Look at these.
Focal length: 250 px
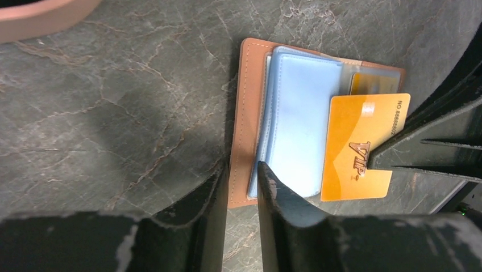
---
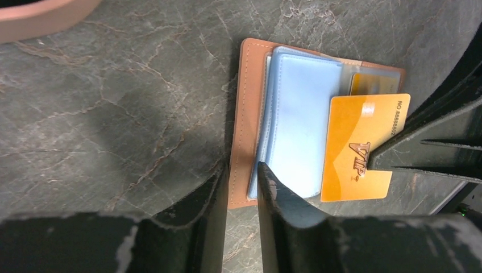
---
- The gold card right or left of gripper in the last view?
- right
